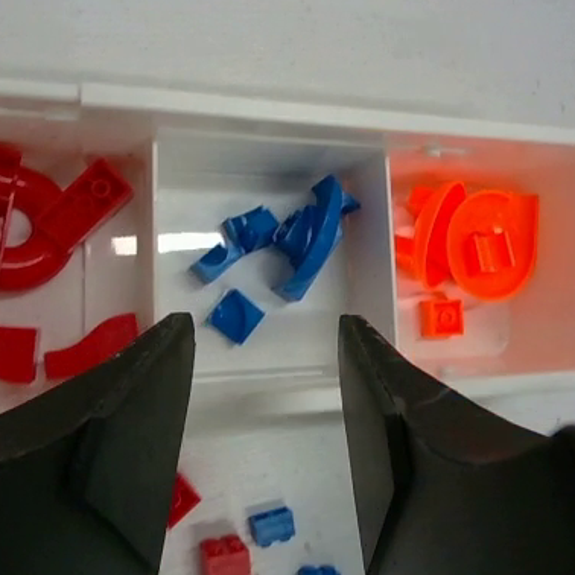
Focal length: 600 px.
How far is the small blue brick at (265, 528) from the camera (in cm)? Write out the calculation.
Real span ~ 1.6 cm
Edge pixels: (251, 533), (292, 521)
Apparent span = sqrt((292 - 251)**2 + (533 - 521)**2) = 43 px
Depth = focal length * real span / apparent span = 600 * 1.6 / 43 = 22.3 cm
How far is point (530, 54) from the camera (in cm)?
30.8
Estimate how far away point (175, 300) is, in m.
0.230
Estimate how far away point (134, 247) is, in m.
0.228
